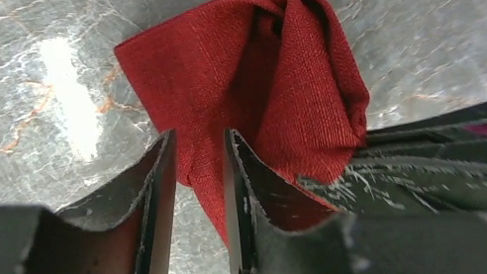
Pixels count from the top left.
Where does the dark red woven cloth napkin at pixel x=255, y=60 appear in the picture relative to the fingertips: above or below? In the picture, the dark red woven cloth napkin at pixel x=255, y=60 is above the fingertips.
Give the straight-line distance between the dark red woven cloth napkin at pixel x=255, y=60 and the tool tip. It measures 0.041m.
